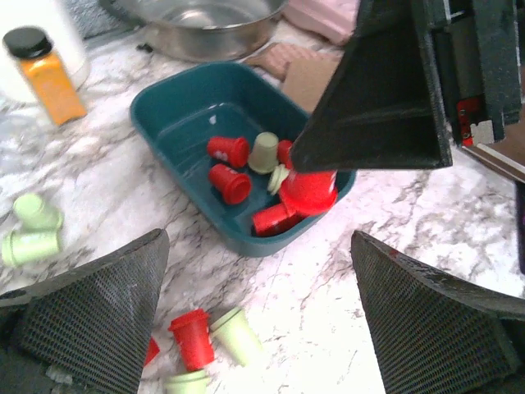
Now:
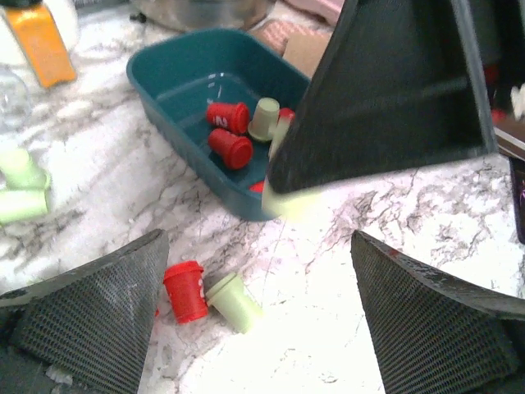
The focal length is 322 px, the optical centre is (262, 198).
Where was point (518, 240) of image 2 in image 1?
[519, 271]
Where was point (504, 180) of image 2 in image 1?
[507, 206]
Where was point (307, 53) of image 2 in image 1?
[308, 77]
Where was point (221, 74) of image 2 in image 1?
[223, 104]
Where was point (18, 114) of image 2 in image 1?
[33, 153]
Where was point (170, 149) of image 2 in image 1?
[173, 185]
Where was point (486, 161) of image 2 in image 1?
[489, 185]
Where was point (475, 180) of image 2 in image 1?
[477, 207]
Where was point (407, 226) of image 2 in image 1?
hidden
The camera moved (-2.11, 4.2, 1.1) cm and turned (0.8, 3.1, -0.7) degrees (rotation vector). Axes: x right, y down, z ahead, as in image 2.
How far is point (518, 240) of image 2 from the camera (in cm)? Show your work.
In image 1: (519, 271)
Lens distortion: small
Corrected for the turn = (519, 271) rotated by (-0.8, -3.1, 0.7) degrees = (492, 276)
Disparity in y = 276 - 240 = 36 px
Pixels from centre = 276 - 198 = 78 px
Depth = (focal length * move down - pixels from centre * move ahead) / disparity = (322 * 4.2 - 78 * 1.1) / 36 = (1352.4 - 85.8) / 36 = 1266.6 / 36 = 35.2 cm
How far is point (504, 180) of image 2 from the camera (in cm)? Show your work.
In image 1: (507, 206)
Lens distortion: small
Corrected for the turn = (507, 206) rotated by (-0.8, -3.1, 0.7) degrees = (481, 213)
Disparity in y = 213 - 180 = 33 px
Pixels from centre = 213 - 198 = 15 px
Depth = (focal length * move down - pixels from centre * move ahead) / disparity = (322 * 4.2 - 15 * 1.1) / 33 = (1352.4 - 16.5) / 33 = 1335.9 / 33 = 40.5 cm
